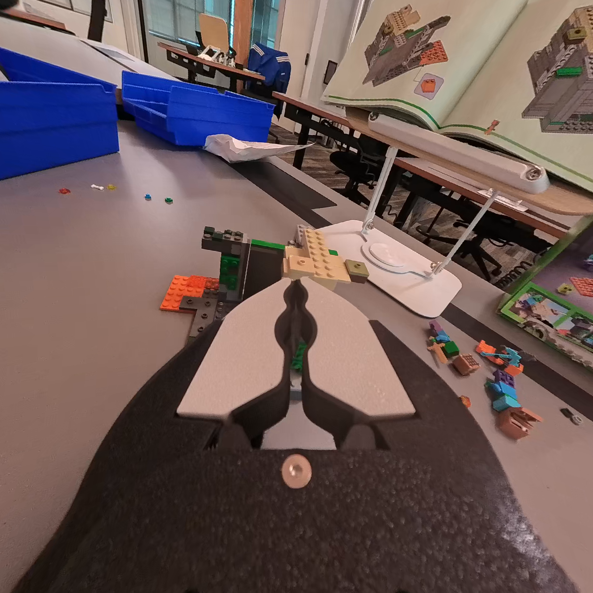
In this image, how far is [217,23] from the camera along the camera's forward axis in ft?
7.949

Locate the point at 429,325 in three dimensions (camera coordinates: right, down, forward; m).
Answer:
(0.164, 0.036, 0.308)

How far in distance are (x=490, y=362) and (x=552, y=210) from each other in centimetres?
16.6

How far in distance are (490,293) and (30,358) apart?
0.560m

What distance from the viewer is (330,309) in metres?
0.101

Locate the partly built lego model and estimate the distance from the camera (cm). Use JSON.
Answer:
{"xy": [256, 266], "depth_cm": 22.6}

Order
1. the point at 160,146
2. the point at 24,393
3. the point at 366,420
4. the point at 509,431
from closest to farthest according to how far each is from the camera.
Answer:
1. the point at 366,420
2. the point at 24,393
3. the point at 509,431
4. the point at 160,146

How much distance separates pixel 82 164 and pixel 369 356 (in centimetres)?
54.1

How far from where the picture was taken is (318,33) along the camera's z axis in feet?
13.097

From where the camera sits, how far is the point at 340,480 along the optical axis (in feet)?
0.158

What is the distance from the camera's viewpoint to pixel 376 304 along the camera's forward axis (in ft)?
1.029

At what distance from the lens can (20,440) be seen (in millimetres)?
140

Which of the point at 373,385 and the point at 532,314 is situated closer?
the point at 373,385

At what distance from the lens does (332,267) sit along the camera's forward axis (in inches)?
6.56

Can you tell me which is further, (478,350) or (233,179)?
(233,179)

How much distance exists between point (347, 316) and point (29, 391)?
206mm

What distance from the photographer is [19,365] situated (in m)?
0.167

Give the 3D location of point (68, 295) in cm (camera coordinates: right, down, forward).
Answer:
(-19.9, -0.1, 21.7)
